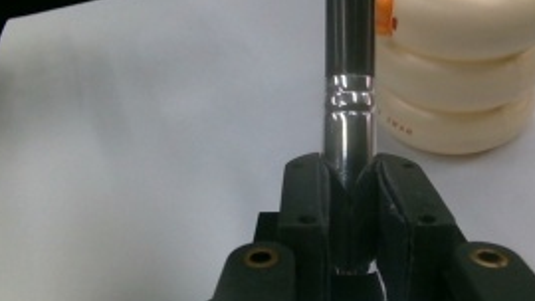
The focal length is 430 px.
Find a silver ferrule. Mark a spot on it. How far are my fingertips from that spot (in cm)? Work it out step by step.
Where the fingertips would meet: pixel (344, 188), depth ≈ 11.2 cm
Silver ferrule: pixel (349, 98), depth ≈ 8.3 cm
Forward = object depth - fingertip depth = 8.3 - 11.2 = -2.9 cm
Right of the fingertips ≈ -0.1 cm
Down from the fingertips ≈ -1.9 cm
Straight-line distance = sqrt(forward^2 + right^2 + down^2) = sqrt((-2.9)^2 + (-0.1)^2 + (-1.9)^2) = 3.5 cm
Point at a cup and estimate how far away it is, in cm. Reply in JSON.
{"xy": [464, 30], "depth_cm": 19.1}
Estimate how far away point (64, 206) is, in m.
0.258
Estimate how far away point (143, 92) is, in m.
0.336
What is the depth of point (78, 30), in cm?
42.5
